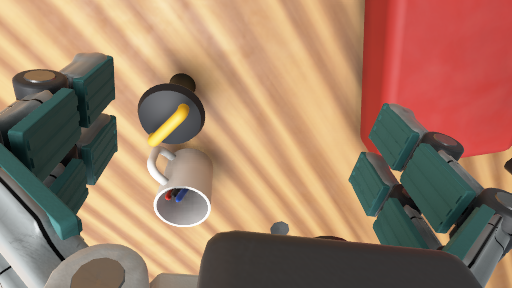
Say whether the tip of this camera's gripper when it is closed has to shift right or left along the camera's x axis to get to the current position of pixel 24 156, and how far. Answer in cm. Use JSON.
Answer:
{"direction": "left", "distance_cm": 5.5}

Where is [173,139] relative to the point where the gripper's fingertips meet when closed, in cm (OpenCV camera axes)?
(-9.1, 0.3, 21.0)

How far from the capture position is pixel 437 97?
0.36 m

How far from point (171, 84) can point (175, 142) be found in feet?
0.23

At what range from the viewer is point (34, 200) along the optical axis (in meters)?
0.06

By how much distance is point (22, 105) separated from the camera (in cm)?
8.7

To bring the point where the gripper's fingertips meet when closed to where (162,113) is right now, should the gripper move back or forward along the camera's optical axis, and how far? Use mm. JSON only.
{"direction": "forward", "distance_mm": 188}

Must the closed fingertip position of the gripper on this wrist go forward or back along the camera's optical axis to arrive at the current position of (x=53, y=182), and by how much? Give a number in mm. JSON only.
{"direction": "back", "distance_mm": 47}

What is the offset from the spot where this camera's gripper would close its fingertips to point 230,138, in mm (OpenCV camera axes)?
(-35, 0, 330)

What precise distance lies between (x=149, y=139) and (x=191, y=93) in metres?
0.07

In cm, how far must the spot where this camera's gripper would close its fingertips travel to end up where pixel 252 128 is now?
32.3

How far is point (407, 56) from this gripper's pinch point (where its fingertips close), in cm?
25.9

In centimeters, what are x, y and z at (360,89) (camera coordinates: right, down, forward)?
(15.0, -7.8, 44.7)

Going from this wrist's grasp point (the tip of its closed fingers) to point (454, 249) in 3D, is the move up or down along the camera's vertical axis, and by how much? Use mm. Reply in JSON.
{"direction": "down", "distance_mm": 33}

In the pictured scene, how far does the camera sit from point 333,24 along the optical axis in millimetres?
396

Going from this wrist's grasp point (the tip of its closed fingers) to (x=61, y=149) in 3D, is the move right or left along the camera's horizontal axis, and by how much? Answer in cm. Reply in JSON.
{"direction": "left", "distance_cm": 5.6}

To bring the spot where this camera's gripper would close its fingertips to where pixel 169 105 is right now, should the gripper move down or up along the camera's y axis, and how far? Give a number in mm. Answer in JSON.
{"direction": "up", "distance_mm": 33}

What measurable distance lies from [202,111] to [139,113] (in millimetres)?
68

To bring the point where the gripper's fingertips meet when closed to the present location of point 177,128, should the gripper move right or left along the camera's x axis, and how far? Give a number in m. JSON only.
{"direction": "left", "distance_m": 0.084}

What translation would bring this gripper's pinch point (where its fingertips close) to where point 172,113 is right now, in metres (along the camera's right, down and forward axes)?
(-0.086, -0.025, 0.189)
